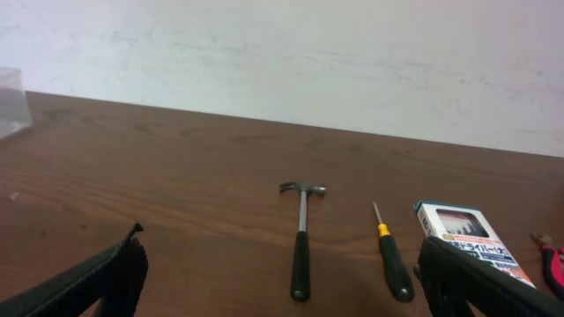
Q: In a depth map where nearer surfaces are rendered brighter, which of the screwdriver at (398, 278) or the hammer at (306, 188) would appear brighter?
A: The screwdriver
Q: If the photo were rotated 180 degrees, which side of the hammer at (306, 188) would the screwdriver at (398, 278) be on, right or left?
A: Left
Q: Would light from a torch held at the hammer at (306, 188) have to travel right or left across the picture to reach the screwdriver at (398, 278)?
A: Right
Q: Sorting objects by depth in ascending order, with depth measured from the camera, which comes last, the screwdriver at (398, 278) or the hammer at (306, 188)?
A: The hammer
